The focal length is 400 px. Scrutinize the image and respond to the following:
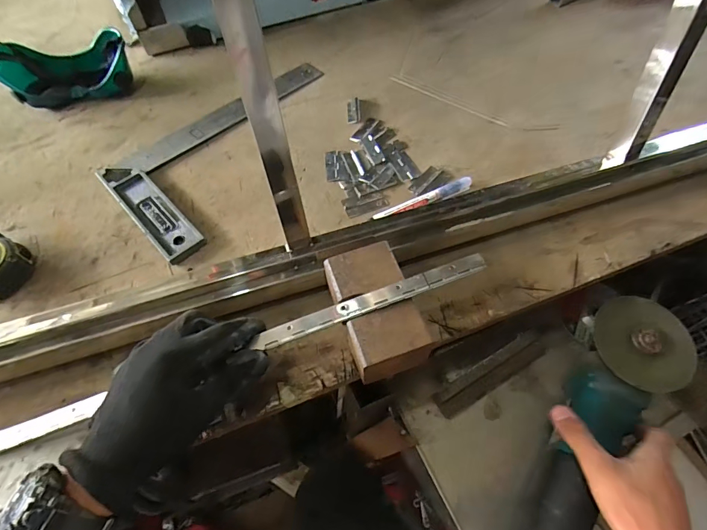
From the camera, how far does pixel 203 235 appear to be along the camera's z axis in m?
0.46

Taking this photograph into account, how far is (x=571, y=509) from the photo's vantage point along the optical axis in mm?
358

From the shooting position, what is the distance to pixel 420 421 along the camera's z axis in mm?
454

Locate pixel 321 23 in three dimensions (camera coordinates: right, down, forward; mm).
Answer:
(-57, -426, 702)

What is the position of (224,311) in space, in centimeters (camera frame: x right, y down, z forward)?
(-12.7, 4.6, 39.2)

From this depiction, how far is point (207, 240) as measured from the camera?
1.507ft

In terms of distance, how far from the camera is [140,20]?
2.009 feet

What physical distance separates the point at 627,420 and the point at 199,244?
1.618ft

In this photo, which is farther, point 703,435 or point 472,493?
point 703,435

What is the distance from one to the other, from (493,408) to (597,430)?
0.10 metres

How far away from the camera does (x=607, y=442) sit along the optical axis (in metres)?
0.41

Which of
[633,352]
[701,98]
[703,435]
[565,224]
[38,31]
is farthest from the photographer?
[703,435]

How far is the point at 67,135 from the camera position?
0.57 meters

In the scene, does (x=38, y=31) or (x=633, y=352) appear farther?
(x=38, y=31)

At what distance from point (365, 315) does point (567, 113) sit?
44.2 centimetres

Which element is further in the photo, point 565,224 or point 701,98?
point 701,98

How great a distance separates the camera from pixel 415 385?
47.9 cm

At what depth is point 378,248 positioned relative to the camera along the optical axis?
37.2 centimetres

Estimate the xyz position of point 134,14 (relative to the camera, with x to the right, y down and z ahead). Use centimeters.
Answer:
(-33.1, -38.0, 60.2)

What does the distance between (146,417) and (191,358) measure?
0.159ft

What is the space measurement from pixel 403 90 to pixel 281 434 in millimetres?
749

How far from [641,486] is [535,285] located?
0.19 meters

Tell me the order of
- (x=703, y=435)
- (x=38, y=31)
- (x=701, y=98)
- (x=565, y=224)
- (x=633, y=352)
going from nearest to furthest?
1. (x=633, y=352)
2. (x=565, y=224)
3. (x=701, y=98)
4. (x=38, y=31)
5. (x=703, y=435)
